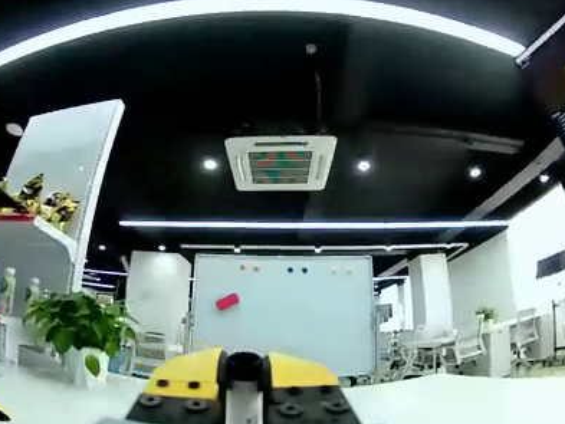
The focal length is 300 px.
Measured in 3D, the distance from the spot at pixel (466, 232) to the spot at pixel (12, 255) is 7.06m.
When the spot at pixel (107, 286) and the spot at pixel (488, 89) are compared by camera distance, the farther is the spot at pixel (107, 286).
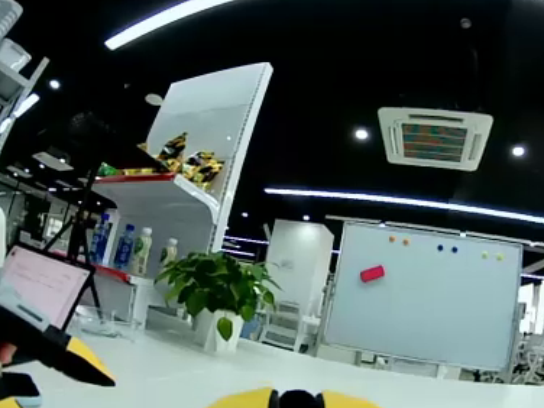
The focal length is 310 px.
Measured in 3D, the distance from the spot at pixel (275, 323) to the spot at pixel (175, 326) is 2.75m.
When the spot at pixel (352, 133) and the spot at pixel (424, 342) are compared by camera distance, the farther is the spot at pixel (352, 133).
